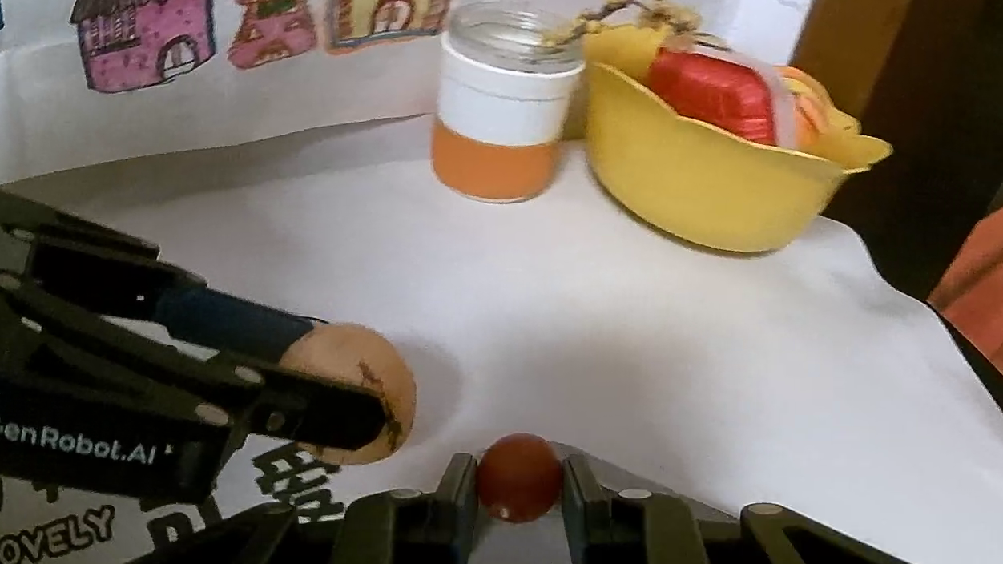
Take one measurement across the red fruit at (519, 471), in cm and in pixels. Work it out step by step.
True span ~ 2.2 cm
Edge pixels: (519, 433), (519, 523)
Span in the image = 523 - 433 = 90 px
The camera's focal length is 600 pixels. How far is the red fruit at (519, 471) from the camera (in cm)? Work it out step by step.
Depth = focal length * true span / span in the image = 600 * 2.2 / 90 = 14.7 cm
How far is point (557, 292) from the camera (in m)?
0.317
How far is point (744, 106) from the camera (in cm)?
29.7
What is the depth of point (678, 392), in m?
0.281
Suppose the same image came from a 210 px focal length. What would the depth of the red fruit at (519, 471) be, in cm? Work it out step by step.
Depth = focal length * true span / span in the image = 210 * 2.2 / 90 = 5.1 cm
